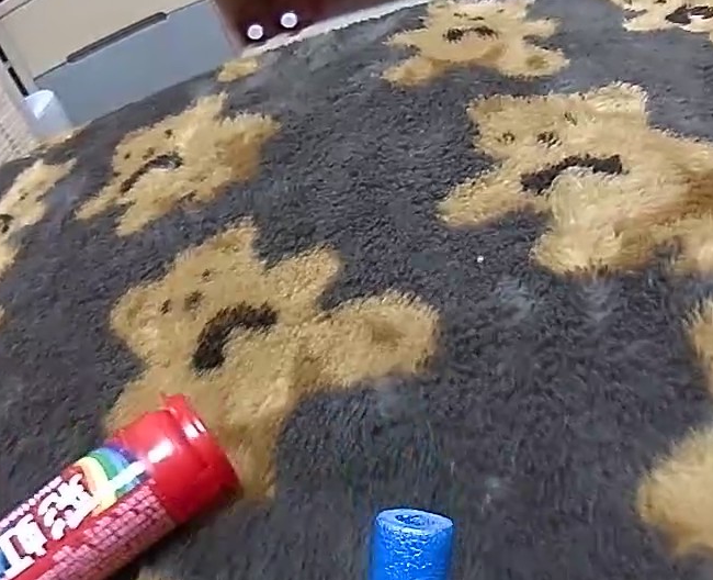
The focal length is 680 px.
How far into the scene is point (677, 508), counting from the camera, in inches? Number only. 5
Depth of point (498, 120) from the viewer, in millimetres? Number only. 271
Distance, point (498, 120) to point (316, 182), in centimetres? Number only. 8
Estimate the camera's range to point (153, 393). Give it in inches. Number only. 8
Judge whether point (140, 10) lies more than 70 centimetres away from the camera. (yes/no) yes
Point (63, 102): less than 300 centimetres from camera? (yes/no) yes
